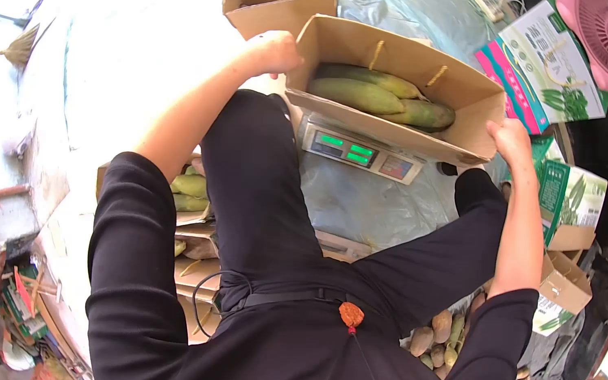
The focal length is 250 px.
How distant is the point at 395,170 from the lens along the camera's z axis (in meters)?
0.666

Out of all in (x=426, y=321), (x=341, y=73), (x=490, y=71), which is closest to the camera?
(x=426, y=321)

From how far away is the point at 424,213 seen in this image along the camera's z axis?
0.705 meters

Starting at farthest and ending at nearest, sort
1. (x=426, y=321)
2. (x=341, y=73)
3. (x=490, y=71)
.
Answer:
1. (x=490, y=71)
2. (x=341, y=73)
3. (x=426, y=321)

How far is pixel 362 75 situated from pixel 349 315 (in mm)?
441

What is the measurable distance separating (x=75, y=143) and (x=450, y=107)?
4.712ft

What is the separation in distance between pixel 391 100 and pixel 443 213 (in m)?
0.463

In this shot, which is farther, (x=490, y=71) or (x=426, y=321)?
(x=490, y=71)

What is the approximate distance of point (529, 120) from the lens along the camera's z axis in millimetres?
533

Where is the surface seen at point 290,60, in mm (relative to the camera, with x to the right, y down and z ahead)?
(-17, -172, 299)

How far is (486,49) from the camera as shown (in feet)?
1.825

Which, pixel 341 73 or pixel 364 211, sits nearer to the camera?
pixel 341 73

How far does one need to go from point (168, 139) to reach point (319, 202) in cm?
55.0

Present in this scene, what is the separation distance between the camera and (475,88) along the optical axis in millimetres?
353

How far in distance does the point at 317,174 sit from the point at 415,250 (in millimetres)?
384

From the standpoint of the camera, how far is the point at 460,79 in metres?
0.357

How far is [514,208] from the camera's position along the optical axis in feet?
0.845

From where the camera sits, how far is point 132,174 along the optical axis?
0.583 feet

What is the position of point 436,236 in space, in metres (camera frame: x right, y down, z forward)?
(0.231, 0.082, 0.385)

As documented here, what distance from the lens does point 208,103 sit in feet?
0.760

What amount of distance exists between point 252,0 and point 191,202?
0.594 metres

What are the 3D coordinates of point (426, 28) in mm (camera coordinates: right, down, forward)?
(404, -526, 616)
